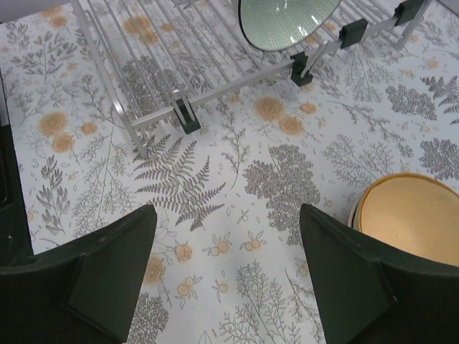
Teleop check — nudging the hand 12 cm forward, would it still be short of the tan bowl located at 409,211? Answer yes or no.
no
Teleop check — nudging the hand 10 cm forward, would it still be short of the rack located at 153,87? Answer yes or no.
yes
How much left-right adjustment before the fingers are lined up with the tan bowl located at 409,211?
16.6 cm right
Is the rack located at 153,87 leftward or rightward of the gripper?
left
